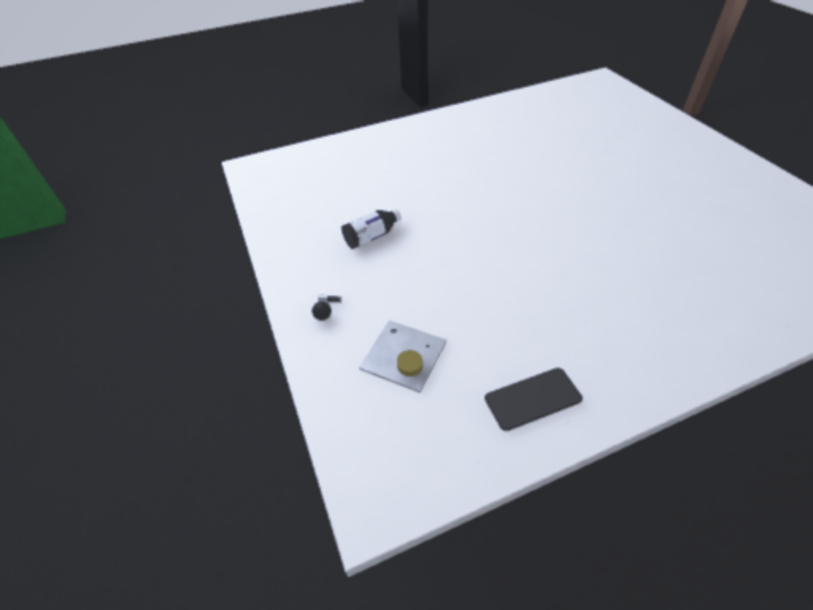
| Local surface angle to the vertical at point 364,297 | 90 deg |
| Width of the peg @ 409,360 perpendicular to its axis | 4.7 centimeters |
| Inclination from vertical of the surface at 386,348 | 90 deg |
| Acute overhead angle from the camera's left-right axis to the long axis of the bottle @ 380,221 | 34 deg |
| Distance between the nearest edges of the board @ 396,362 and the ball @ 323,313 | 10.9 centimeters |
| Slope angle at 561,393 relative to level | 0 deg |
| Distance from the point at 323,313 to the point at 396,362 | 17.8 centimeters |
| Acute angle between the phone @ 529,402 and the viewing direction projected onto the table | 72 deg |
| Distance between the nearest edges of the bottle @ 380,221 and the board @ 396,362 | 21.9 centimeters |
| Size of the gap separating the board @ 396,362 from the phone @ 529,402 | 10.5 centimeters |
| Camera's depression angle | 48 deg |
